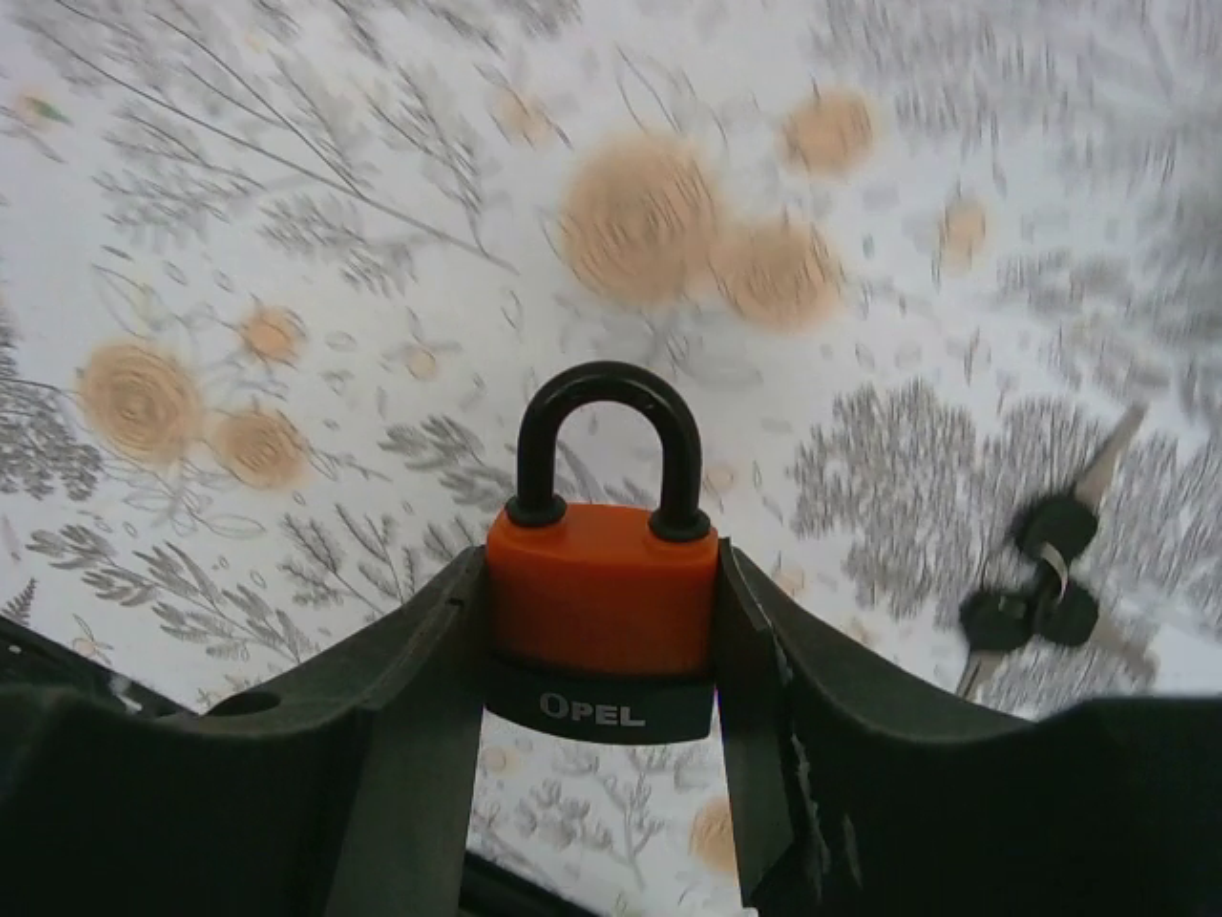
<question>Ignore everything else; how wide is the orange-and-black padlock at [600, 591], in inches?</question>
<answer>approx. 1.6 inches</answer>
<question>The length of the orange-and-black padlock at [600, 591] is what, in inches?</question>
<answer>approx. 2.7 inches</answer>
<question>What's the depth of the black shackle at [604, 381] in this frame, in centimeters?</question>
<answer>approx. 12.2 centimeters</answer>
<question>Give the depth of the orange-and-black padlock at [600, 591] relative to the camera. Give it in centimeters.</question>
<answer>approx. 12.8 centimeters</answer>
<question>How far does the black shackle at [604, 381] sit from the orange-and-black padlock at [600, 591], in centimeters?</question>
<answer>approx. 3.6 centimeters</answer>
